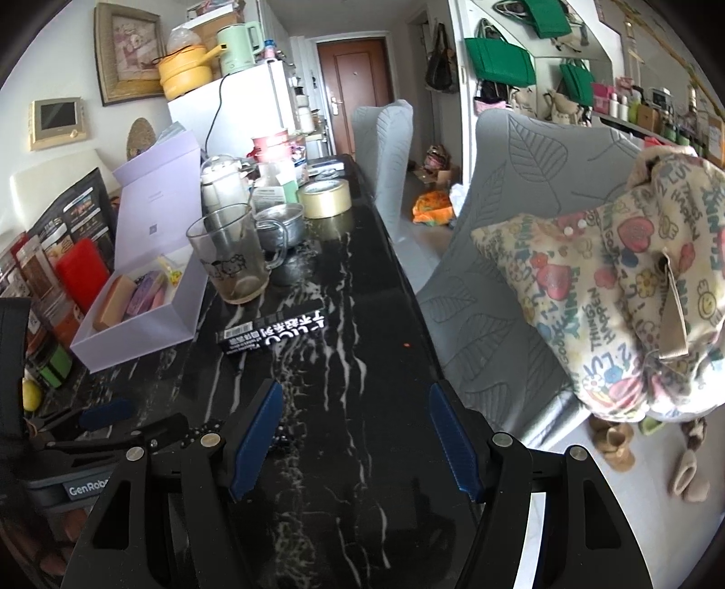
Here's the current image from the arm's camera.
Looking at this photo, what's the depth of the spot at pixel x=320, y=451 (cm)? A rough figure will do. The spot at pixel x=320, y=451 sits about 19 cm away.
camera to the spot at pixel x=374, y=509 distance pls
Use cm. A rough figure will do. Depth: 15 cm.
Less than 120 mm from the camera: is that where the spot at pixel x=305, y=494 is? no
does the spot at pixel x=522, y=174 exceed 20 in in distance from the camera no
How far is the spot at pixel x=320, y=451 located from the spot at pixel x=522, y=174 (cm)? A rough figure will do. It comes to 42 cm.
